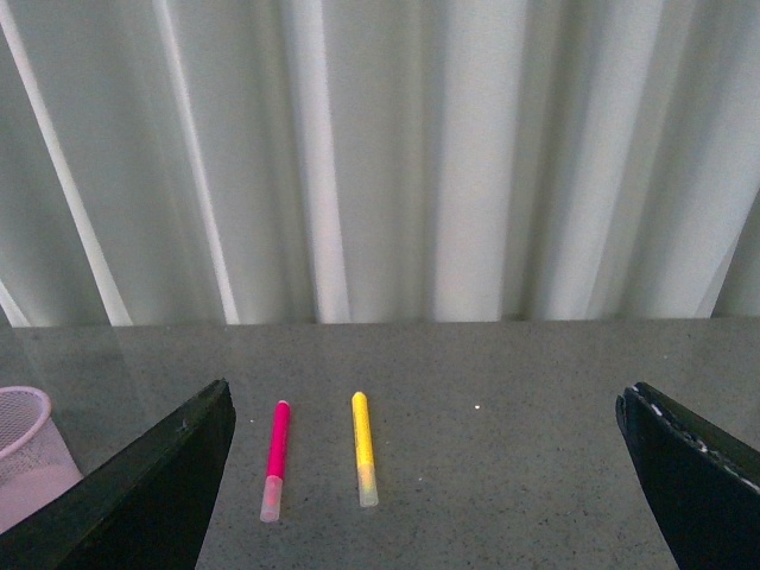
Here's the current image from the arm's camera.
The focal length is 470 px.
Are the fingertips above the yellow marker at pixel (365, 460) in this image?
Yes.
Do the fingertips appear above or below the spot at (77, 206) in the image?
Below.
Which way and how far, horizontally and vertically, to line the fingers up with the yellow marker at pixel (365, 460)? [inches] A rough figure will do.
Left: 1in; down: 11in.
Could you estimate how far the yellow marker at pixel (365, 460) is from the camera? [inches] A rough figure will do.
Around 17in.
